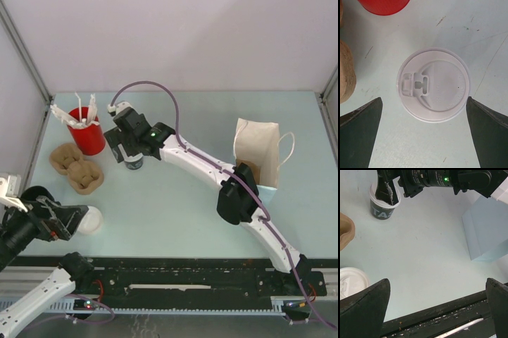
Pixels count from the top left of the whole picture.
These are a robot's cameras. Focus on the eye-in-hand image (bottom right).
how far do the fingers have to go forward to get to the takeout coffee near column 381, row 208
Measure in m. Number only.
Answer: 0.34
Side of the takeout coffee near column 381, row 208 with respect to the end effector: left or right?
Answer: left
